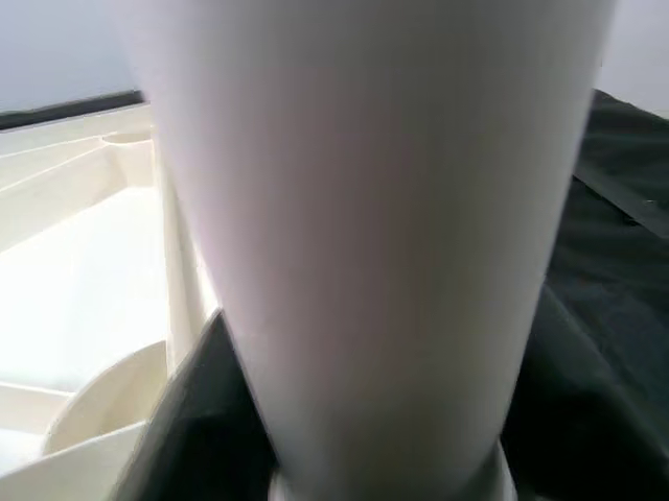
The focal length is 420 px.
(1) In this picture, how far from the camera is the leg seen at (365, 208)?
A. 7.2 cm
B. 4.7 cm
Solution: B.
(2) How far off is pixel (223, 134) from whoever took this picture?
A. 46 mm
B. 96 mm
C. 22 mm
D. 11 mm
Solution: A.
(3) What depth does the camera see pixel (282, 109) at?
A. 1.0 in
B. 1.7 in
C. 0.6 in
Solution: B.
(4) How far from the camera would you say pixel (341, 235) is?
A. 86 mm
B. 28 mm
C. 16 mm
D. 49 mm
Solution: D.
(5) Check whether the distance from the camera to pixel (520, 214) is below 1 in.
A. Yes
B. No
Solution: B.
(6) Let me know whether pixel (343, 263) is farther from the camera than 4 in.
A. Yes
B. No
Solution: B.
